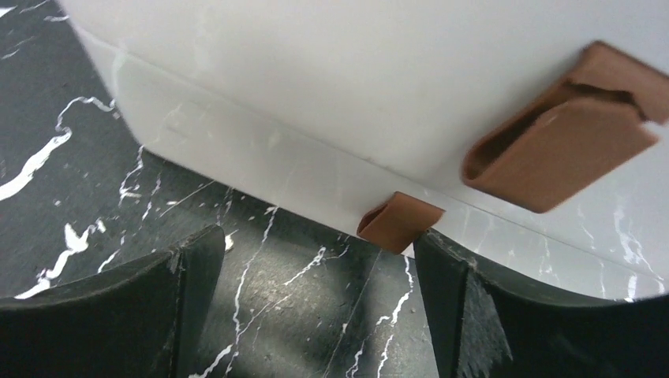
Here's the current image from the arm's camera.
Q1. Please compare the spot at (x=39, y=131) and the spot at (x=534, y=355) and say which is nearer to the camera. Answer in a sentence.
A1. The spot at (x=534, y=355) is closer.

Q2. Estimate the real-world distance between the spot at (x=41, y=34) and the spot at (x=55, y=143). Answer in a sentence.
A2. That's roughly 6.3 cm.

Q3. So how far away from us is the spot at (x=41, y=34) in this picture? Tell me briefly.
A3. Maybe 17.2 cm.

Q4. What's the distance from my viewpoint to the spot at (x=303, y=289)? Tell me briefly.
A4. Depth: 16.5 cm.

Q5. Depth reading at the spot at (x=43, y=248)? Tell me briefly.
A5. 14.1 cm, roughly.

